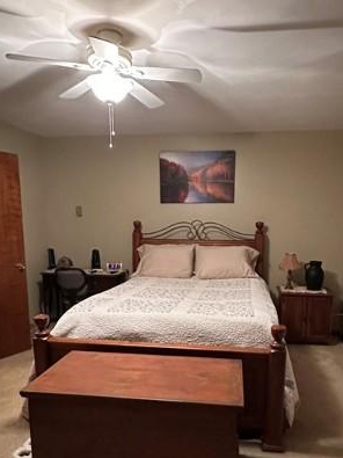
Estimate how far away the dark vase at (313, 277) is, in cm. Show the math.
Endpoints: (314, 260), (314, 291)
Real size ~ 34.6 cm
Size in pixels = 291 - 260 = 31 px
Focal length ~ 350 px
Distance = focal length * real size / size in pixels = 350 * 34.6 / 31 = 390.6 cm
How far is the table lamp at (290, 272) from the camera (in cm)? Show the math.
Endpoints: (286, 253), (296, 286)
Real size ~ 38.5 cm
Size in pixels = sqrt((296 - 286)**2 + (286 - 253)**2) = 34 px
Distance = focal length * real size / size in pixels = 350 * 38.5 / 34 = 396.3 cm
